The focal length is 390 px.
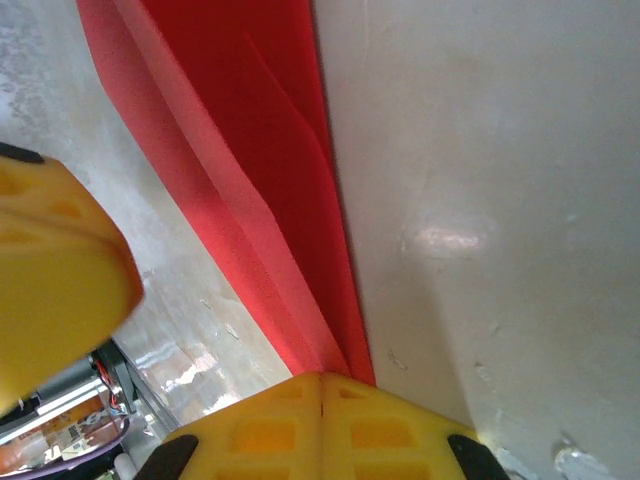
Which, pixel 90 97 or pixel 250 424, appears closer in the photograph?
pixel 250 424

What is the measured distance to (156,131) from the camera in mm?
113

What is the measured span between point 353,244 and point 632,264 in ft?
0.131

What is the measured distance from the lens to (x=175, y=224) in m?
0.133

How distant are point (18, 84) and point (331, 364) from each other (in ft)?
1.001

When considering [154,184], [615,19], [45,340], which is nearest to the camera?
[615,19]

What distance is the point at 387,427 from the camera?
71 millimetres

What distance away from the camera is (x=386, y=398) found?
76mm

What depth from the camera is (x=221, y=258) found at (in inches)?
4.35

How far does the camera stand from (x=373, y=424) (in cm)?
7.1

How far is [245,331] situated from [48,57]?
164 mm

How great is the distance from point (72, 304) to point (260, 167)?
0.130 feet

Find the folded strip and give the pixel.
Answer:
(271, 200)

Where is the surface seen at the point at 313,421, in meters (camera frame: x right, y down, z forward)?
(-0.001, 0.031, 0.068)

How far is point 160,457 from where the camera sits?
58 millimetres

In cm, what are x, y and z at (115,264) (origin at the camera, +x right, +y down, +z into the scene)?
(-3.4, 0.3, 6.5)

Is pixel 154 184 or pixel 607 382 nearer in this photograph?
pixel 607 382

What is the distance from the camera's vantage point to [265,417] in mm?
70
